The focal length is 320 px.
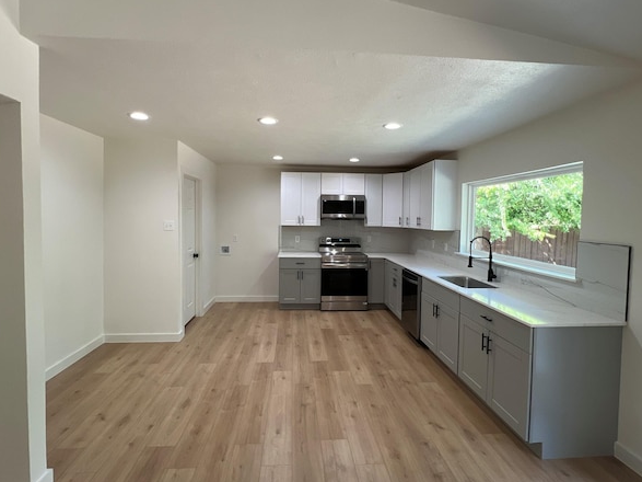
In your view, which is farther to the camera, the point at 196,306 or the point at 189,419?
the point at 196,306

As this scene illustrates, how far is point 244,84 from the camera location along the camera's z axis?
1.92 m

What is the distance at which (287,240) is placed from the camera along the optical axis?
18.1 ft

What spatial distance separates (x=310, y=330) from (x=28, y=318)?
9.77 feet

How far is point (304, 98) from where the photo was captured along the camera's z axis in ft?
6.99

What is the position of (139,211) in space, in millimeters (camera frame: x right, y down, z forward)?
(-2022, -327, 3548)

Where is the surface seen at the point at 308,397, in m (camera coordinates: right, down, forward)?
(-0.10, 1.26, 2.63)

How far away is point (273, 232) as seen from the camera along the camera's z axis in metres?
5.42

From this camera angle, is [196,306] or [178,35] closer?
[178,35]

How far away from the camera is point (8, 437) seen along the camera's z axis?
162 cm

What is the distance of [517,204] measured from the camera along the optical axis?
311 cm

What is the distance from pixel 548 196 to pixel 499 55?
160cm

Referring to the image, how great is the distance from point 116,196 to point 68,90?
1660 millimetres

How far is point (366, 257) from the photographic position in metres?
4.97

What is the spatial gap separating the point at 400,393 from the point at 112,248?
334cm

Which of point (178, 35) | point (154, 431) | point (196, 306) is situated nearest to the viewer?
point (178, 35)

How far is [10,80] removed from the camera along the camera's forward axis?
1.44 m

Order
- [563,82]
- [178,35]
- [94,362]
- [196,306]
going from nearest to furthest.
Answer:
[178,35] → [563,82] → [94,362] → [196,306]

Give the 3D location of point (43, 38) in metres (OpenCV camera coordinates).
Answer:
(-1.31, -0.95, 1.48)

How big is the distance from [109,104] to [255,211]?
10.2ft

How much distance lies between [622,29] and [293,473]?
281 centimetres

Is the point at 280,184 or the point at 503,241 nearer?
the point at 503,241

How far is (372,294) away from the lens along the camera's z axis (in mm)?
5067
